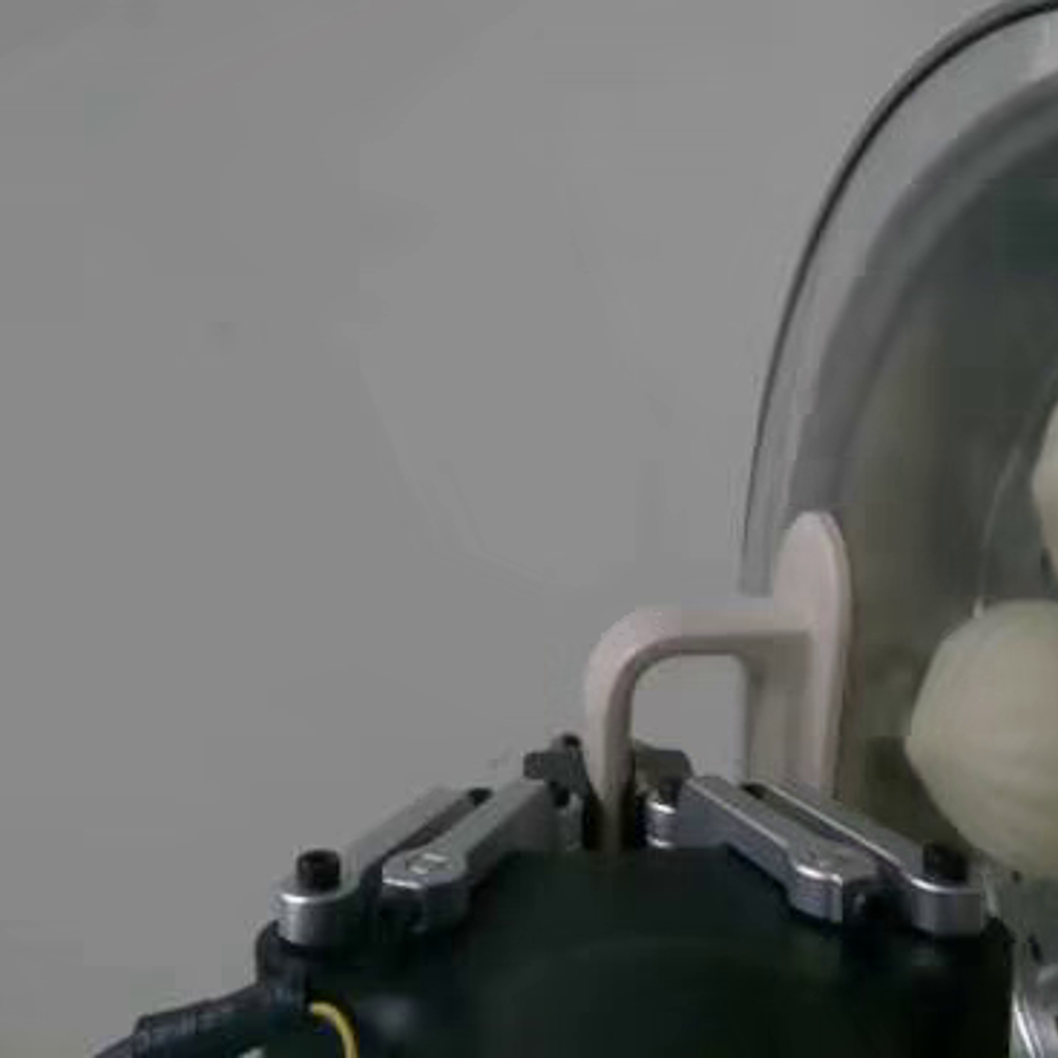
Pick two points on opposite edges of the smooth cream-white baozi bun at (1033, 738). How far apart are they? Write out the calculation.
Actual size ≈ 7.6 cm
Edge pixels: (1033, 602), (1033, 875)
Size in the image = 875 - 602 = 273 px
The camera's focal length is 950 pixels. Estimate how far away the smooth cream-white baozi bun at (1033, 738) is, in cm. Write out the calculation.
Distance = focal length · actual size / size in the image = 950 · 7.6 / 273 = 26.4 cm
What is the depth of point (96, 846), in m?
0.506
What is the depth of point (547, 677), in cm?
50.8
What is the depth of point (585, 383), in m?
0.492
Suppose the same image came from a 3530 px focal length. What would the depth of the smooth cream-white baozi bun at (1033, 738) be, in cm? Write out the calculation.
Distance = focal length · actual size / size in the image = 3530 · 7.6 / 273 = 98.3 cm
